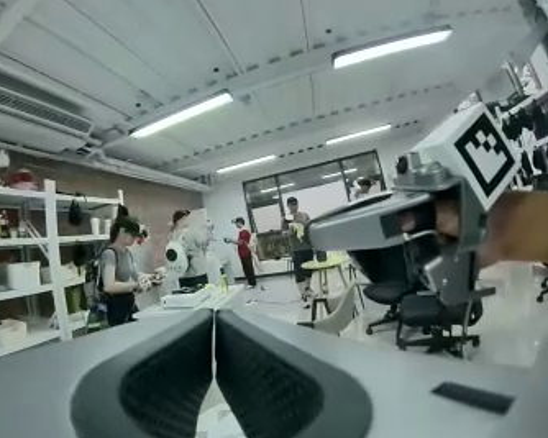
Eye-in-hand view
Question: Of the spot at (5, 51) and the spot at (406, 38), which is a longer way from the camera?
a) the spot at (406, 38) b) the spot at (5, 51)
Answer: a)

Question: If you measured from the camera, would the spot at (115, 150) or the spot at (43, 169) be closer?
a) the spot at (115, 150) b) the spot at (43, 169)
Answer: b)

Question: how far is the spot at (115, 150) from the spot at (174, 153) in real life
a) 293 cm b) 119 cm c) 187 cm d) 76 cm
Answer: b)

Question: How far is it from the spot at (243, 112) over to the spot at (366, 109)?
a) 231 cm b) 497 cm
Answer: a)

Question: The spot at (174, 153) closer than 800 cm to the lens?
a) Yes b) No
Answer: a)

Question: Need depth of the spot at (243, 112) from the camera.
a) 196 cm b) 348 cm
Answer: b)

